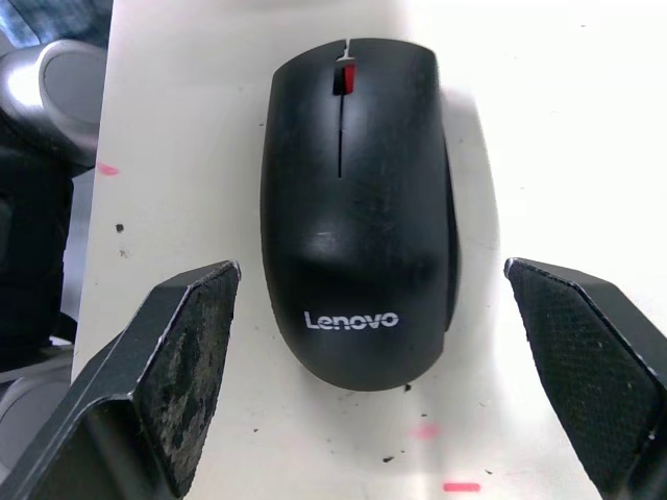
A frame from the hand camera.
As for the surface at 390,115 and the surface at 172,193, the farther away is the surface at 172,193.
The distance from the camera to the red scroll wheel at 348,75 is 0.13 m.
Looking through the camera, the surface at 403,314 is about 0.11 m away.
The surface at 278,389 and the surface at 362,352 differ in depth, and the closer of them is the surface at 362,352.
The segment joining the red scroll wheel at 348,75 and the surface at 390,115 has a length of 0.02 m.
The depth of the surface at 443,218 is 0.13 m.
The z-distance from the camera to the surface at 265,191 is 0.14 m.
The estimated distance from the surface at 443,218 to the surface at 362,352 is 0.05 m.
